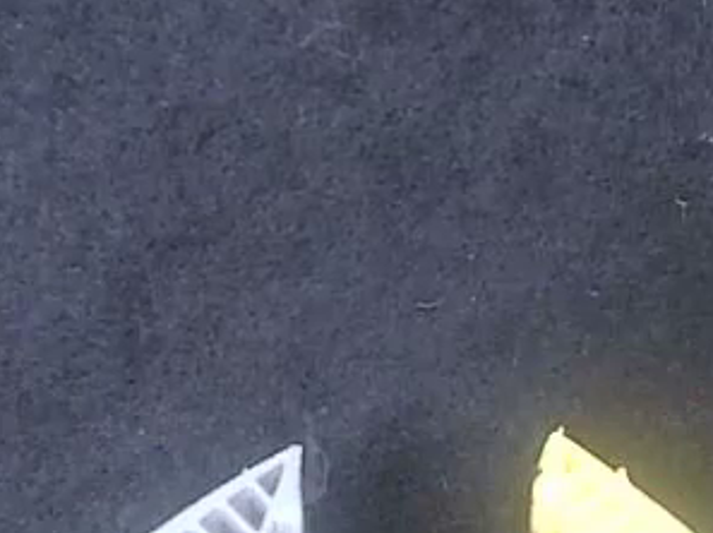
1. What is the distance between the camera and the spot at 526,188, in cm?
14.8cm
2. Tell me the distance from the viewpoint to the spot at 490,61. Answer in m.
0.147m
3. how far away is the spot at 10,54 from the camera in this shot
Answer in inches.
5.4in
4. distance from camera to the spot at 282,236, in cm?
14.3cm
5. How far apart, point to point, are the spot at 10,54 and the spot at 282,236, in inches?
1.5in
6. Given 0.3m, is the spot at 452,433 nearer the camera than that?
Yes
